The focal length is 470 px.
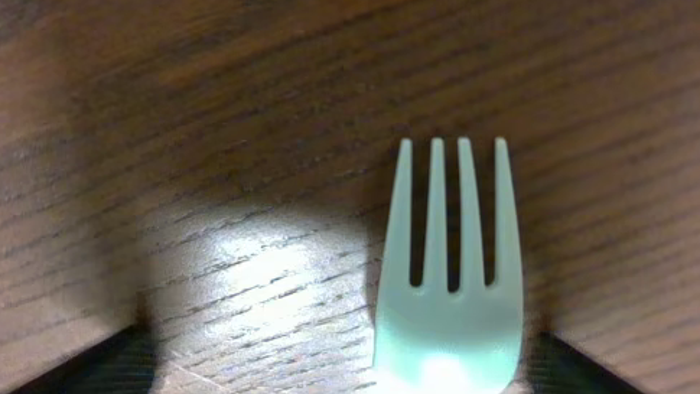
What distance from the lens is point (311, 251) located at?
3.40 inches

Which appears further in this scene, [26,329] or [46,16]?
[26,329]

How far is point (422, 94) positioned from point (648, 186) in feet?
0.141

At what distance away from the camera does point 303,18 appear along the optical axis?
7.0cm

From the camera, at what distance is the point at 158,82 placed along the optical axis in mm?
73

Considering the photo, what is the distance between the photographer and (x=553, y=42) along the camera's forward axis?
71 mm

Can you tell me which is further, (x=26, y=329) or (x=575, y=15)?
(x=26, y=329)

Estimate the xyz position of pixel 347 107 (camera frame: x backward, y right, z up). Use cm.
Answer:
(-7.5, 0.0, 1.4)

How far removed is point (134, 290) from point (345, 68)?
0.059 m

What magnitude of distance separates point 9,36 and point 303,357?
0.077m

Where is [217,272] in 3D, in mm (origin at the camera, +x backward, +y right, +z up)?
(-88, -25, -14)

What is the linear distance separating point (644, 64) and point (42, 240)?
0.107m

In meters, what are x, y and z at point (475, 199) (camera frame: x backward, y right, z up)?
(-0.078, 0.021, 0.000)

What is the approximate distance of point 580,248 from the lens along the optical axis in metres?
0.086

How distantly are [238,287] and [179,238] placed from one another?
1.5cm

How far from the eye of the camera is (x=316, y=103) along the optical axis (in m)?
0.075

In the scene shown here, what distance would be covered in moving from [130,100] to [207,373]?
0.059 meters

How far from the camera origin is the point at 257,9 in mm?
69

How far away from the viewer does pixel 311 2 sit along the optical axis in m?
0.069

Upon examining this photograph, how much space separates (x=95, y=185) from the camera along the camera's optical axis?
8.1 centimetres
